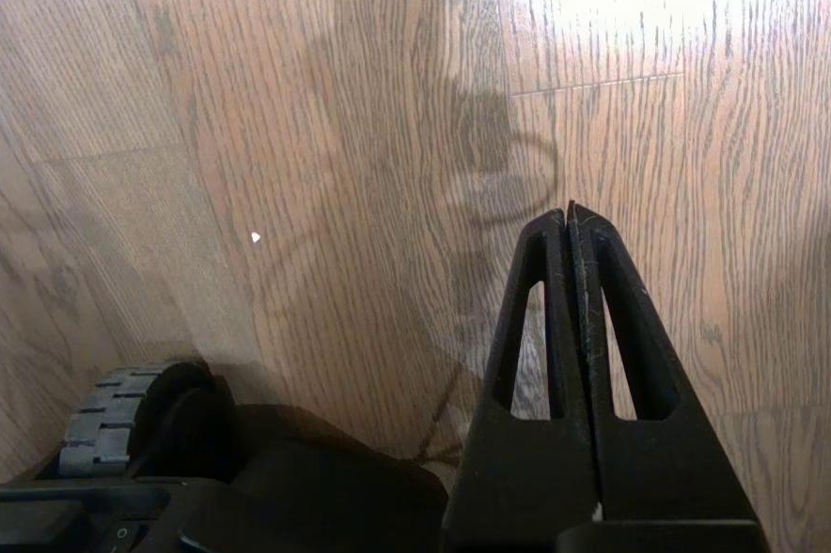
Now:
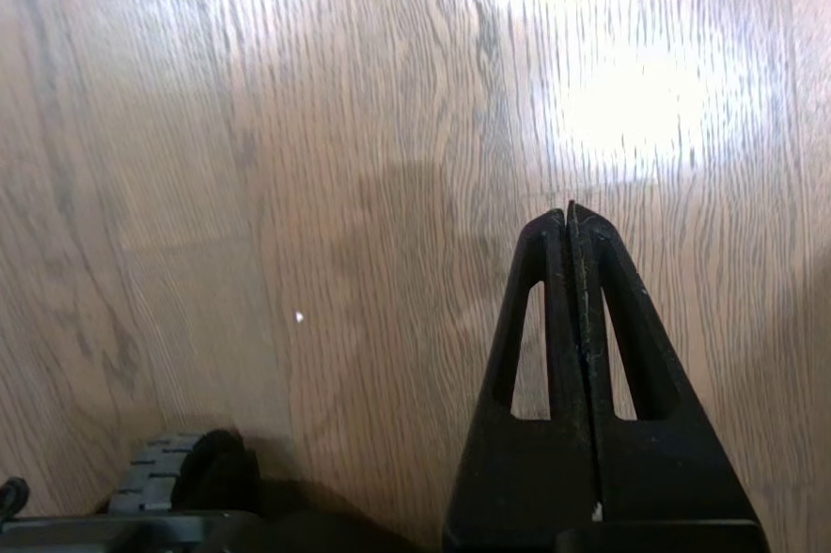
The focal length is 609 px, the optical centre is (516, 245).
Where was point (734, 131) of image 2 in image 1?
[784, 9]
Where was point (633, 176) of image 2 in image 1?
[652, 67]
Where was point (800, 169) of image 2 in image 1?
out of view
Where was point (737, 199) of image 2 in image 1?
[778, 97]
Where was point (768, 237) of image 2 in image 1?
[811, 143]
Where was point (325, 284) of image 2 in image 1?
[281, 200]
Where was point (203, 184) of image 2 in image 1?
[115, 78]
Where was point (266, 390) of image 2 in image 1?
[227, 315]
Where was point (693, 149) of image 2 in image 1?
[730, 33]
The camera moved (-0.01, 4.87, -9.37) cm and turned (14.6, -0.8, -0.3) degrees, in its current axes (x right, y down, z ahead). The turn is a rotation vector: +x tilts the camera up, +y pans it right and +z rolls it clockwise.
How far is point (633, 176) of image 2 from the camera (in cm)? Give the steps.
In image 1: (652, 67)
Lens distortion: small
Without the rotation = (652, 67) rotated by (-14.6, 0.8, 0.3) degrees = (656, 227)
Parallax in y = 227 − 176 = 51 px
Pixels from centre = 227 − 245 = -18 px
Depth = (focal length × move down − pixels from centre × move ahead) ÷ parallax = (609 × 4.87 − (-18) × (-9.37)) ÷ 51 = (2965.83 − 168.66) ÷ 51 = 2797.17 ÷ 51 = 54.8 cm
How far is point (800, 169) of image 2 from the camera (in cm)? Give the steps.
In image 1: out of view, so can't triangulate
Depth by eye ≈ 54.8 cm
